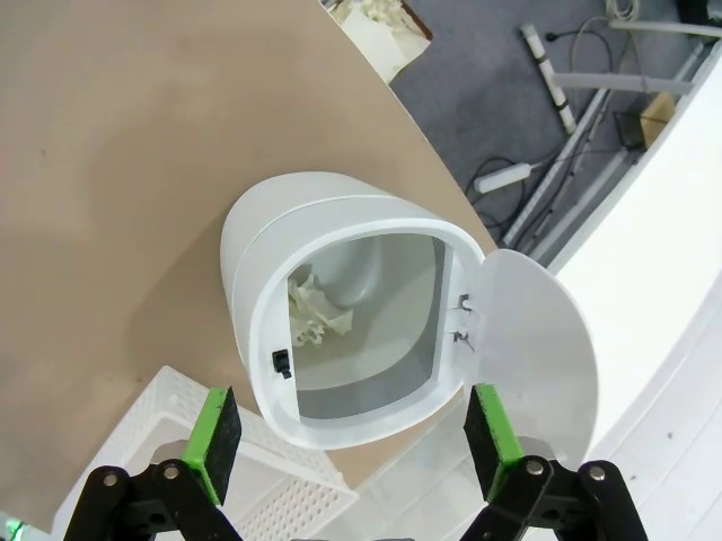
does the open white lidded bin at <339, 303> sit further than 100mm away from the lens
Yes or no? yes
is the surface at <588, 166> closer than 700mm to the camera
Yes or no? no
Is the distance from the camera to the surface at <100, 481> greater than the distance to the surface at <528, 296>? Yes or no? no
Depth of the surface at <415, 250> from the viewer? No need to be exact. about 273mm
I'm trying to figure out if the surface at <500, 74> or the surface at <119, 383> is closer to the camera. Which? the surface at <119, 383>
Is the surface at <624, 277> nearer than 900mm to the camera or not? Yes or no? yes
